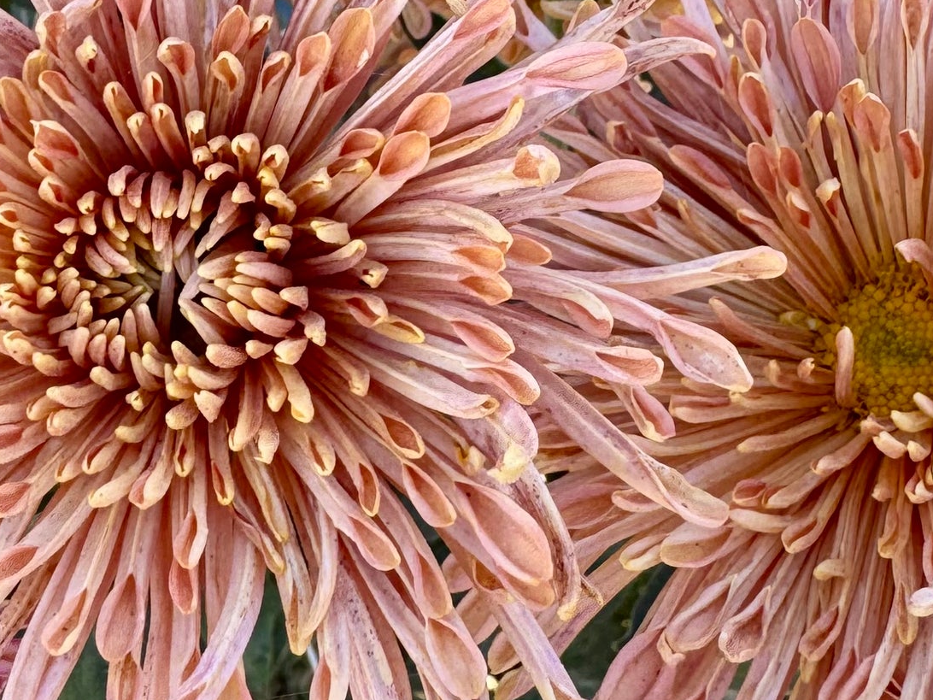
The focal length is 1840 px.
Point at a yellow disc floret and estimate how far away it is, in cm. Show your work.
Location: (894, 344)
Edge pixels: (883, 270), (906, 411)
Span in pixels = √((906 - 883)² + (411 - 270)²) = 143 px
Physical span ≈ 1.4 cm
Depth = focal length · physical span / span in pixels = 1840 · 1.4 / 143 = 18.0 cm
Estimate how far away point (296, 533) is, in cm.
16.2
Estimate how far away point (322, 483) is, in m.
0.16
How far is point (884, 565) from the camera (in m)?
0.17
